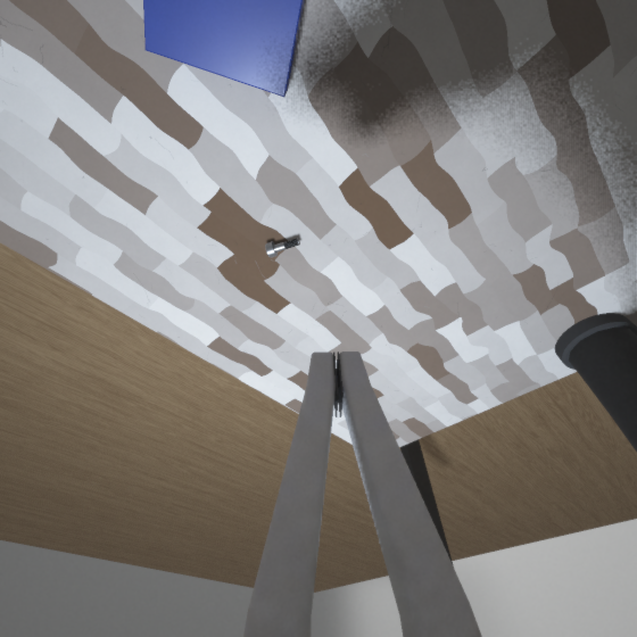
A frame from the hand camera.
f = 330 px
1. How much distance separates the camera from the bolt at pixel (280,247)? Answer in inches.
13in
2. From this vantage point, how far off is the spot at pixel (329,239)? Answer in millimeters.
338mm
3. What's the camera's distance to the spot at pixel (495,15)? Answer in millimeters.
230mm
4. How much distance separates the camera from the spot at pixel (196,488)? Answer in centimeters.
237cm
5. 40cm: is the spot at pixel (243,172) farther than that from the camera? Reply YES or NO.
NO
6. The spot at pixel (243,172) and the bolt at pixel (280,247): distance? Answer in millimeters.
76mm
